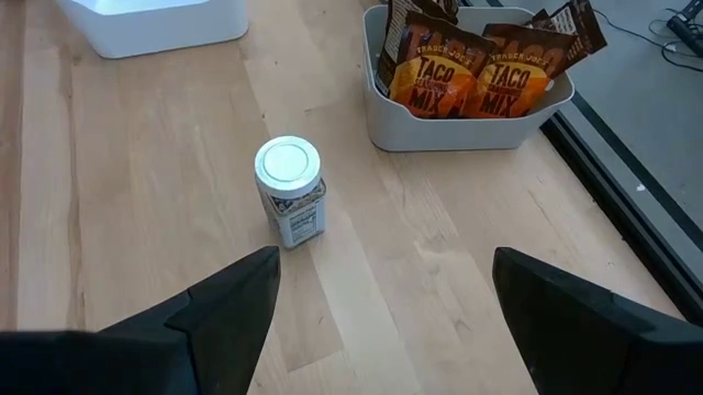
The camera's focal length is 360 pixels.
(1) In the picture, if the white-capped jar at <287, 162> slid a little to the left, would the sideways gap between the white-capped jar at <287, 162> and the packet at <443, 53> widen?
Solution: Yes
(2) If we want the white-capped jar at <287, 162> and the packet at <443, 53> less likely to touch, which way should the packet at <443, 53> be nudged sideways in the picture, left or right?
Solution: Right
